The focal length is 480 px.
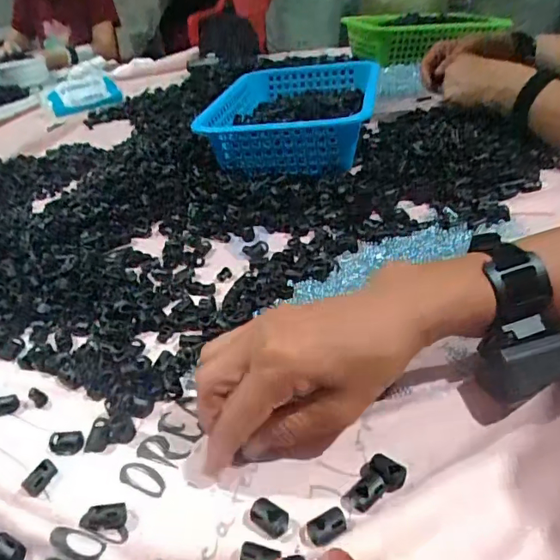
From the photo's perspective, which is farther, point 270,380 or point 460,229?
point 460,229

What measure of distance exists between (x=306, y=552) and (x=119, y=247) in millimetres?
367

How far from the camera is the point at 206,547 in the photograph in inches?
9.97

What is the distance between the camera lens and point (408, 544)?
9.55 inches

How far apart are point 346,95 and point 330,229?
302 mm

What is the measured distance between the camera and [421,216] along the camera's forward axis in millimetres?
489

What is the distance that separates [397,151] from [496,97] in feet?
0.46

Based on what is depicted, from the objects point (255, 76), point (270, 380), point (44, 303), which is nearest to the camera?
point (270, 380)

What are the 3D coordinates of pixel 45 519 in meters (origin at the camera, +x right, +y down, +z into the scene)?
(-0.133, 0.136, 0.271)

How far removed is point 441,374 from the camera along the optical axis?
33.2cm

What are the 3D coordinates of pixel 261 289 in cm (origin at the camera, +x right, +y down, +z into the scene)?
(-1.6, 0.8, 41.7)

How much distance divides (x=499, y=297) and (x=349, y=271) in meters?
0.15

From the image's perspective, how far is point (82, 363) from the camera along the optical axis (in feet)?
1.19

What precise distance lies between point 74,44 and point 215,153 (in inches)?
48.22

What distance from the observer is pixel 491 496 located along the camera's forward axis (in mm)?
257

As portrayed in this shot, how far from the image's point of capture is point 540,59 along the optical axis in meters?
0.71

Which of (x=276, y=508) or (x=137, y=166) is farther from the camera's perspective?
(x=137, y=166)

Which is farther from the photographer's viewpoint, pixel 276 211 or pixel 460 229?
pixel 276 211

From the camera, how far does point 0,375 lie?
38.1cm

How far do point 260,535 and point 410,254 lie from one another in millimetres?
265

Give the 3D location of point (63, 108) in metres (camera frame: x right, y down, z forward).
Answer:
(-0.420, -0.333, 0.926)

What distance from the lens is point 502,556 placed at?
232 mm

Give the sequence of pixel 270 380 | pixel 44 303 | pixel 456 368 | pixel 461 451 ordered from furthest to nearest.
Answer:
pixel 44 303 > pixel 456 368 > pixel 461 451 > pixel 270 380
